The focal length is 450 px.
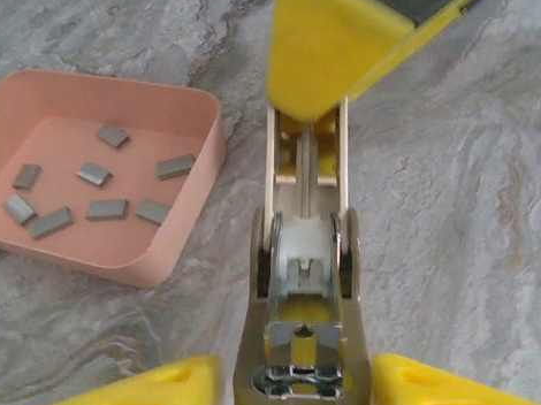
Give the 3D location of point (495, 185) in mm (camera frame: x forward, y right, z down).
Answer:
(272, 139, -10)

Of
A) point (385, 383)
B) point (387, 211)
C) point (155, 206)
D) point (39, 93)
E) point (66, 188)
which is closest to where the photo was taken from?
point (385, 383)

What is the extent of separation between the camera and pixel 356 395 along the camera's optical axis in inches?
3.35

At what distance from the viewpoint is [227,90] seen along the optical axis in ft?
1.171

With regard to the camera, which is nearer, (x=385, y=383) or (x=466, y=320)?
(x=385, y=383)

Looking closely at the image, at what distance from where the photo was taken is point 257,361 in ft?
0.320

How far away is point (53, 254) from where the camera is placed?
243 mm

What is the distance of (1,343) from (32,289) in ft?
0.115

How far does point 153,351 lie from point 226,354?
0.137 ft

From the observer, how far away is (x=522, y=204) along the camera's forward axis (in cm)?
26.2

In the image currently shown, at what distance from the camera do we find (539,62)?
0.321m

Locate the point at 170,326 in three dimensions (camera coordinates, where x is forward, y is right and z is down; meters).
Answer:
(0.258, -0.056, 0.071)

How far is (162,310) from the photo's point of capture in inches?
10.40

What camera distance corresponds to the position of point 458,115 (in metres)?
0.306

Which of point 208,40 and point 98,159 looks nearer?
point 98,159

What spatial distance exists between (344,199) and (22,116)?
0.319m

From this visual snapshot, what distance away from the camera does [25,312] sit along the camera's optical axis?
0.278 meters

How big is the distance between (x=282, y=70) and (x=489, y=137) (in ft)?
0.745

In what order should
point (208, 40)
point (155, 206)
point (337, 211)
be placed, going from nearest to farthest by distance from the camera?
point (337, 211)
point (155, 206)
point (208, 40)

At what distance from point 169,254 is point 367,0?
0.648 ft

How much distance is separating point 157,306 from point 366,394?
0.201 metres

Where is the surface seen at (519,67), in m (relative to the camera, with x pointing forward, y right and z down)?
(0.321, 0.181, -0.098)

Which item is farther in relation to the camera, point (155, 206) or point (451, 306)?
point (155, 206)
